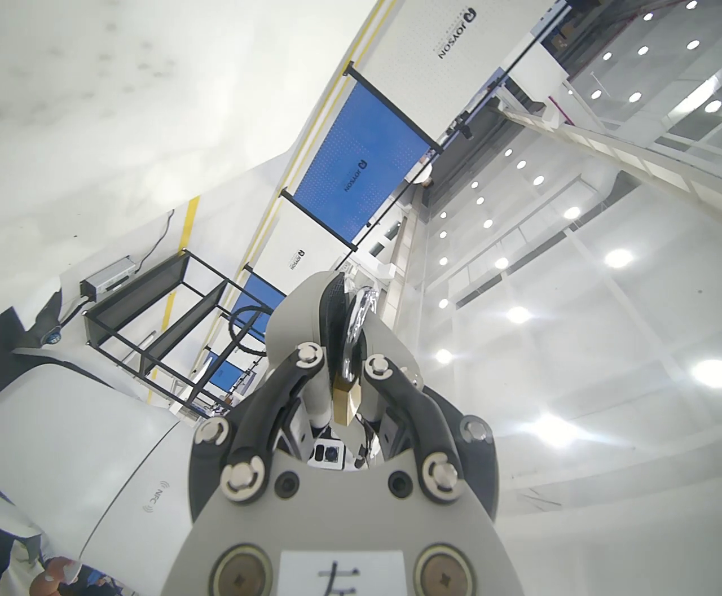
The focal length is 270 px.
- Estimate the distance from the camera to the point at (384,246). Measure in cm.
= 747
- Estimate the distance from the camera to the point at (427,51). Measure in cm.
= 243
- Estimate the distance from the camera to the point at (620,311). Measure in cm.
= 398
- Estimate the distance from the camera to the point at (357,111). Measure in cm.
= 280
- Estimate the distance from the camera to the point at (225,261). Measure in cm.
= 335
- Estimate the distance from the camera to the point at (427,41). Measure in cm.
= 239
